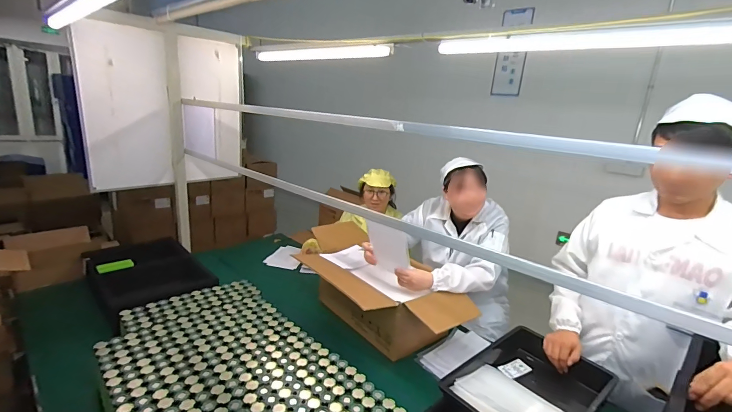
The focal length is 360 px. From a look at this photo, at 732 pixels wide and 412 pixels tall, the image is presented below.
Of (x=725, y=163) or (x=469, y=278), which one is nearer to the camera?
(x=725, y=163)

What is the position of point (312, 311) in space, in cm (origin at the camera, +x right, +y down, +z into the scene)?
(-19.7, 38.8, 133.7)

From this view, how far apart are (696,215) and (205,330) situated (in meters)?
1.40

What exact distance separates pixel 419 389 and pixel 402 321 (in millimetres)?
213

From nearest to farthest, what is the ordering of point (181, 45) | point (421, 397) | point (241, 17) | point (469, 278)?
1. point (421, 397)
2. point (469, 278)
3. point (181, 45)
4. point (241, 17)

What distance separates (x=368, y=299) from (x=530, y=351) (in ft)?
1.78

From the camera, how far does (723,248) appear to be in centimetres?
91.2

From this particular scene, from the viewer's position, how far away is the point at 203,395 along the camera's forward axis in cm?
83.2

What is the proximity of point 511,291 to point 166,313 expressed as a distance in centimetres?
139.5

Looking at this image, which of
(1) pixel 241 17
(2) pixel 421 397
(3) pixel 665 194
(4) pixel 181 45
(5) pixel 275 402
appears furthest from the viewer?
(1) pixel 241 17

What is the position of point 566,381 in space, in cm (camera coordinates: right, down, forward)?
(60.7, 53.0, 109.7)

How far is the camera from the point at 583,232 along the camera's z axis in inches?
47.15

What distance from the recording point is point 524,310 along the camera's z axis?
1628 millimetres

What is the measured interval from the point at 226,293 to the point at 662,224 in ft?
4.50

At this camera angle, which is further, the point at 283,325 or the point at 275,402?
the point at 283,325

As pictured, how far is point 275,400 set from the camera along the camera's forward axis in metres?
0.84

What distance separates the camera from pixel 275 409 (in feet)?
2.67

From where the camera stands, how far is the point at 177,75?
152.9 centimetres

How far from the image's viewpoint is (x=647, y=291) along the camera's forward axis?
1.00m

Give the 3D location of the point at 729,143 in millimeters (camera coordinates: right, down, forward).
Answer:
(848, -145, 846)

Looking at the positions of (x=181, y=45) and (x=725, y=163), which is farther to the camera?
(x=181, y=45)

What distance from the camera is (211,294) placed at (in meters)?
1.26

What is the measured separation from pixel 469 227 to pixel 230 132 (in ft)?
4.04
